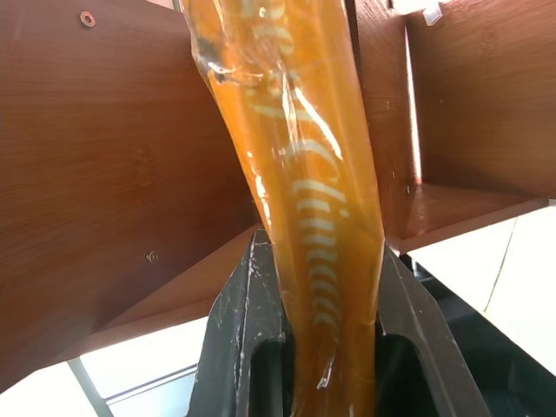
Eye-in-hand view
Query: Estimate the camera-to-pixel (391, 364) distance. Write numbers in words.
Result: six centimetres
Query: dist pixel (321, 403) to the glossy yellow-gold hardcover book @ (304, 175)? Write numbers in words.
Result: four centimetres
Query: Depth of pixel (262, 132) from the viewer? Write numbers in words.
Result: six centimetres
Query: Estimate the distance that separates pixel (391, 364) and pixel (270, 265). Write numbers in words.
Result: three centimetres
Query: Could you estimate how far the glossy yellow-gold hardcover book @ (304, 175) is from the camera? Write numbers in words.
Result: six centimetres
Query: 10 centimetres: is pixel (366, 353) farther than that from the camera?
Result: no
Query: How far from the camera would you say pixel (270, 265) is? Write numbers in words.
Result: seven centimetres
